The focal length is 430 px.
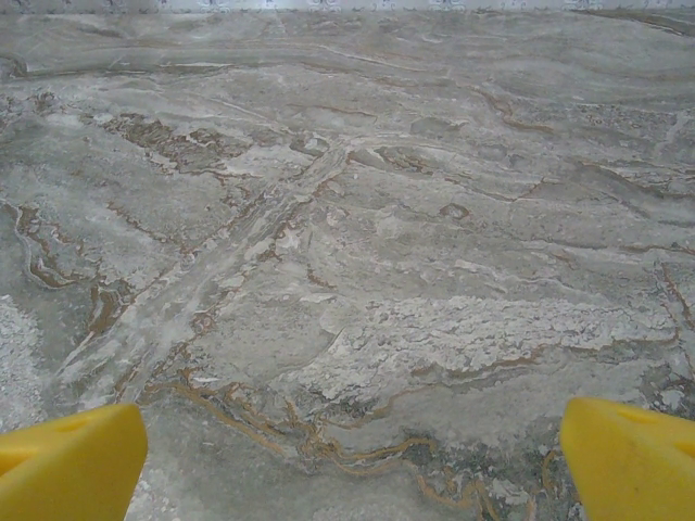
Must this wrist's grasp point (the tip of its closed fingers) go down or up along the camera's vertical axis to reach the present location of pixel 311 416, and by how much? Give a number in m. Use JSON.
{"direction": "down", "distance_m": 0.023}

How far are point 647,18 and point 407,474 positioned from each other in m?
0.407

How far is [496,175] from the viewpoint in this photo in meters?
0.238

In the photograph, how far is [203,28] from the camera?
40.4 centimetres

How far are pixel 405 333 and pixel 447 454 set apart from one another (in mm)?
50

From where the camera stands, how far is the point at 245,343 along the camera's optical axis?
7.16 inches

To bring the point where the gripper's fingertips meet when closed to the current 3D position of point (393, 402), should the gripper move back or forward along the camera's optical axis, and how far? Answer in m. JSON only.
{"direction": "forward", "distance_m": 0.067}

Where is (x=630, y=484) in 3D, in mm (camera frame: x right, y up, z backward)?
(49, -39, -73)

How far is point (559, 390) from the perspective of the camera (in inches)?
6.25

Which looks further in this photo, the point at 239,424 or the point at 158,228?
the point at 158,228

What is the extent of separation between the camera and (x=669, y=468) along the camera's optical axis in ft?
0.209

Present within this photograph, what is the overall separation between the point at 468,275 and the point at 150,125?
24.5 centimetres

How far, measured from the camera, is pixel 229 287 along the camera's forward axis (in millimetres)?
202

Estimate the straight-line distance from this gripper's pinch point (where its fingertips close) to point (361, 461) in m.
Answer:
0.065

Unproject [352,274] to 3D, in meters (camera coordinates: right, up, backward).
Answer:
(0.002, -0.006, -0.201)

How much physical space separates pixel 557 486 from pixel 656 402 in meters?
0.051

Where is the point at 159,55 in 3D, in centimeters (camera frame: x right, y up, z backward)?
(-16.8, 18.2, -37.3)

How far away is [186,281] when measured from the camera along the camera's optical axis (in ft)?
0.677

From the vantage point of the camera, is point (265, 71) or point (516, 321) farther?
point (265, 71)

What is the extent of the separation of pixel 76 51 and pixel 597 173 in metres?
0.450

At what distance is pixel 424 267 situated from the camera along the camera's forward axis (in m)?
0.200

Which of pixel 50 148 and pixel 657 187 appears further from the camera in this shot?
pixel 50 148

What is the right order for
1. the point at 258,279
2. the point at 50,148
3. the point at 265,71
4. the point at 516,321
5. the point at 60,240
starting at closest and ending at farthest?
the point at 516,321 → the point at 258,279 → the point at 60,240 → the point at 50,148 → the point at 265,71

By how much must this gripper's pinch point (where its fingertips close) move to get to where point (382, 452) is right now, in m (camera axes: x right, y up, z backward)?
(0.011, -0.032, -0.057)

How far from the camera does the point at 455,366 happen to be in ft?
0.552

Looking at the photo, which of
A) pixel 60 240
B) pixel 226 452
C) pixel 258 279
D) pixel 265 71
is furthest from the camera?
pixel 265 71

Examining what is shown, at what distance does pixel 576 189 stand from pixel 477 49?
170 mm
